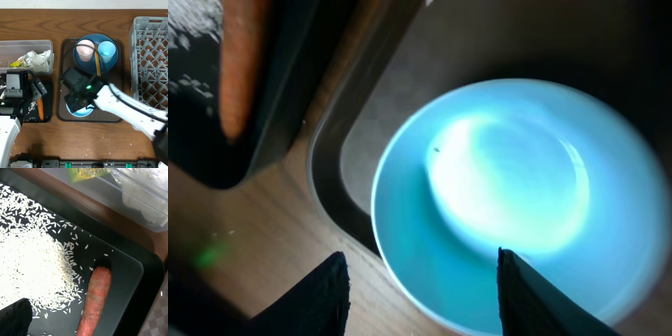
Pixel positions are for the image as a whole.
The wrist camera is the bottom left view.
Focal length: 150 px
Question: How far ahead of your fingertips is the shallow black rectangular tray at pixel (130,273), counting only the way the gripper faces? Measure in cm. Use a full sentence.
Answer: The approach-axis offset between the TCP and the shallow black rectangular tray at pixel (130,273) is 11.5 centimetres.

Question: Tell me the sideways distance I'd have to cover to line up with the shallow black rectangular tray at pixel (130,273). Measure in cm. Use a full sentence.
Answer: For the fingers to line up with the shallow black rectangular tray at pixel (130,273), the hand should shift 4.4 centimetres to the right.

